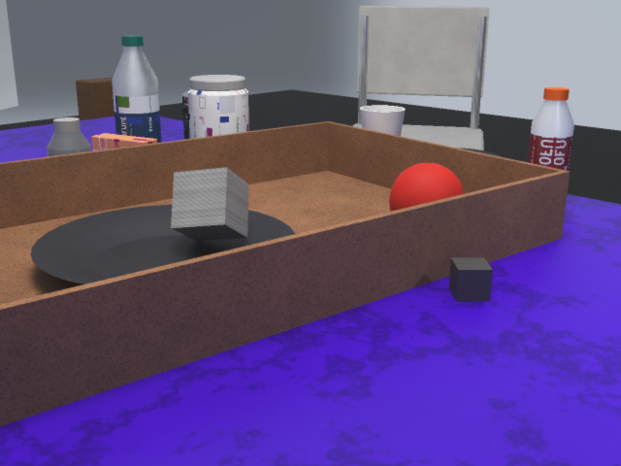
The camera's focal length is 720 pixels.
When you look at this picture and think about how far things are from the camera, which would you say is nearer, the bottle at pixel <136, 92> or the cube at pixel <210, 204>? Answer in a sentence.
I'd say the cube.
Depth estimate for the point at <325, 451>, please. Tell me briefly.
Somewhere near 41.6 centimetres.
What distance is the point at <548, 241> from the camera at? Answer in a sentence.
I'd say 77.4 centimetres.
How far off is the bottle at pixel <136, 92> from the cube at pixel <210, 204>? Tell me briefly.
roughly 37.2 centimetres
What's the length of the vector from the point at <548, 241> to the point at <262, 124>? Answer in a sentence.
It comes to 452.3 centimetres.
